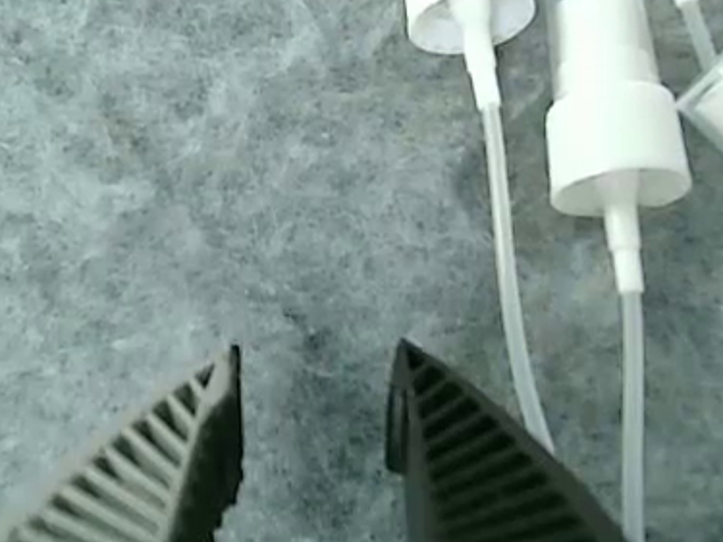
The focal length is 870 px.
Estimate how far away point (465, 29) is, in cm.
15.0
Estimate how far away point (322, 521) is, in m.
0.141
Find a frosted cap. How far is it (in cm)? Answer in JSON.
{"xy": [596, 8], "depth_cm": 14.7}
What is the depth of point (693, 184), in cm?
15.0
